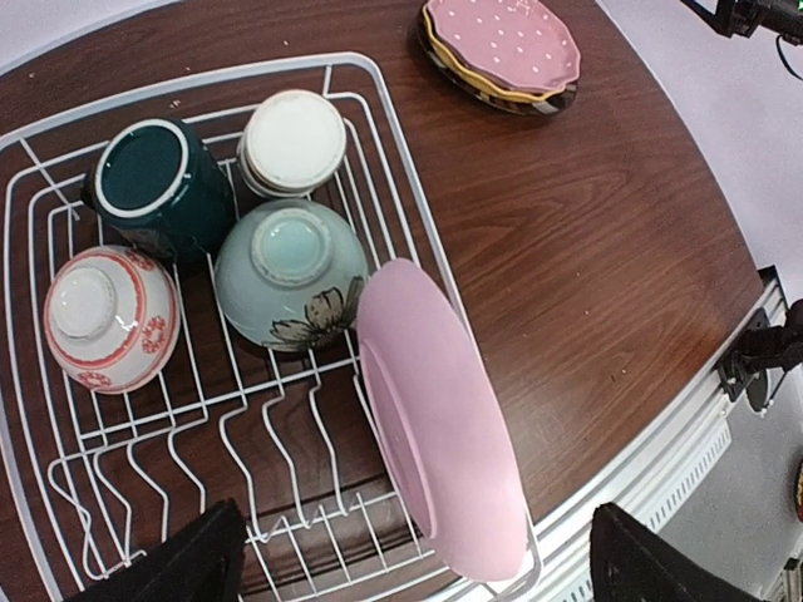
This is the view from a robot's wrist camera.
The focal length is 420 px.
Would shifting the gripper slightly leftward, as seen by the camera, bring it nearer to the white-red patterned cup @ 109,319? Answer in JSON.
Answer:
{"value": "yes"}
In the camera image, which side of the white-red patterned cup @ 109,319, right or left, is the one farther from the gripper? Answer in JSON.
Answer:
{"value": "left"}
